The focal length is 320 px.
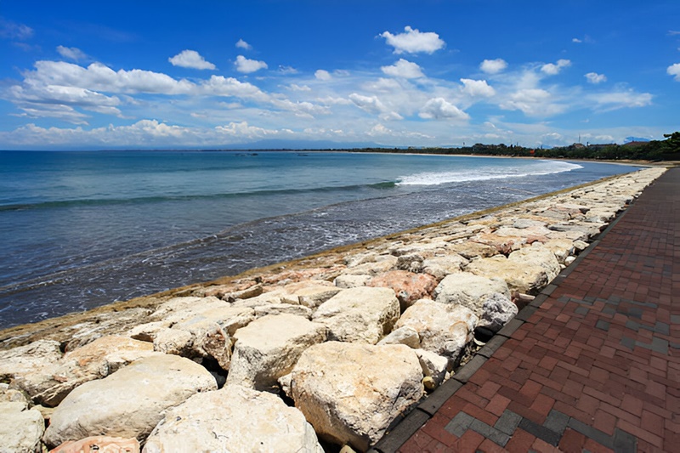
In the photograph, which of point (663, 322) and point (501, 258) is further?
point (501, 258)

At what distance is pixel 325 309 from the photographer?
360cm

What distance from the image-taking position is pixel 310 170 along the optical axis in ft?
170

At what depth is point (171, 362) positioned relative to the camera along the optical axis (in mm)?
2688

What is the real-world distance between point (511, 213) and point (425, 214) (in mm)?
4414

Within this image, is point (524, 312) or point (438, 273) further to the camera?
point (438, 273)

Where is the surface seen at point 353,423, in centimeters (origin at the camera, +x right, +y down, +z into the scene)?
(9, 128, 210)

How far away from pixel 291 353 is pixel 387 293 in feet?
4.72

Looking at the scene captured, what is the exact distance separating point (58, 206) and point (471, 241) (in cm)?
2215

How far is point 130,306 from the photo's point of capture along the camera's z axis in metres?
6.24

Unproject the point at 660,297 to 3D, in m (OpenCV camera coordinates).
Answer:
(4.08, 0.90, 4.10)

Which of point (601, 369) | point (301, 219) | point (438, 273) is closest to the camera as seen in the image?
point (601, 369)

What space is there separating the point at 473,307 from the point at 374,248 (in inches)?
217

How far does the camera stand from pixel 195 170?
50.9 m

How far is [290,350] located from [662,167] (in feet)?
198

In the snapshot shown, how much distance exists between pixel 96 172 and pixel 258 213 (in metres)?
44.7

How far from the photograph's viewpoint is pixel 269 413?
204cm

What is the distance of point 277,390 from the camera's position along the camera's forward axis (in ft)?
8.97

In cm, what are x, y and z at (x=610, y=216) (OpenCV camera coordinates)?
(744, -28, 888)

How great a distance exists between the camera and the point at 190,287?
284 inches

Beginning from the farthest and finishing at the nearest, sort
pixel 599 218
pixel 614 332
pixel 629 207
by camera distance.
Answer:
pixel 629 207 > pixel 599 218 > pixel 614 332

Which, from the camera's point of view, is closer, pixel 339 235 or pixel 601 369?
pixel 601 369

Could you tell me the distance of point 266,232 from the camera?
12453 millimetres
